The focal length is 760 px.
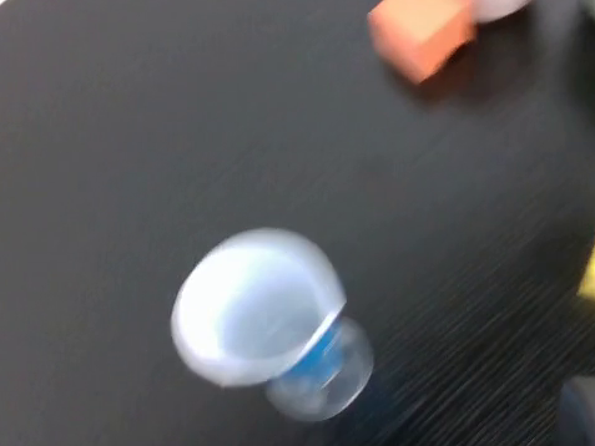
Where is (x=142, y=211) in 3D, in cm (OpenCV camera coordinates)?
(-9.1, -0.7, 45.3)

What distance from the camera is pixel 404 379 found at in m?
0.379

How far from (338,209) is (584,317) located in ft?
0.465

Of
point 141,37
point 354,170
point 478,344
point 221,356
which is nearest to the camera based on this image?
point 221,356

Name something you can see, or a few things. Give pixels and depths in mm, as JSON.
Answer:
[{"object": "conical cup", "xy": [258, 308], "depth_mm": 299}]

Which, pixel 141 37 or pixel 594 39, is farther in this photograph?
pixel 141 37

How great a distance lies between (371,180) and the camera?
429mm

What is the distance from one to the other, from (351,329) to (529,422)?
99 mm

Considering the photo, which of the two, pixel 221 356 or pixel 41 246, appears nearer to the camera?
pixel 221 356

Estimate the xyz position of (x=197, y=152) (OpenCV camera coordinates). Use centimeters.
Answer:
(-6.0, -4.2, 46.1)

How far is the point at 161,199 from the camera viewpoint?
453mm

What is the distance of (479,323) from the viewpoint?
0.383 meters

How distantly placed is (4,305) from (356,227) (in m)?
0.208

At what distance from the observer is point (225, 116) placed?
0.467 metres

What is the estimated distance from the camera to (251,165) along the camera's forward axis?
45.0cm

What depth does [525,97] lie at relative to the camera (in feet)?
1.407

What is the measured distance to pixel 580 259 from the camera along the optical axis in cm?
38.5

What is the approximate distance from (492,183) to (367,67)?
0.108 m
